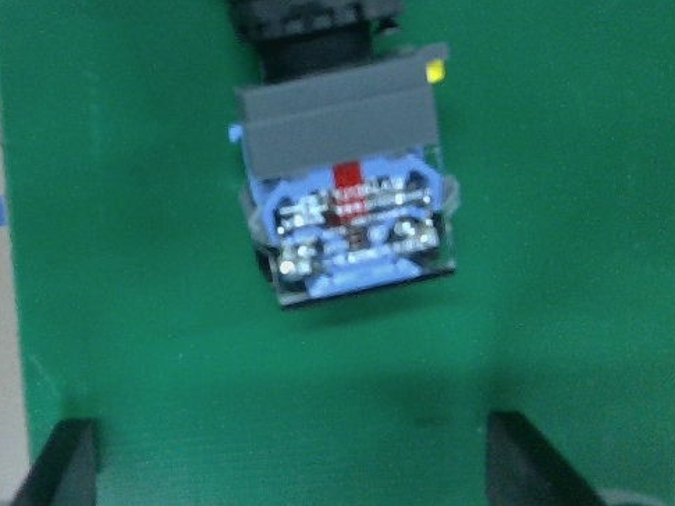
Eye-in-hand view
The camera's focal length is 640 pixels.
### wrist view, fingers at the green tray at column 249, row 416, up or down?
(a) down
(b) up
b

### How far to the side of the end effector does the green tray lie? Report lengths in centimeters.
0.9 cm to the left.

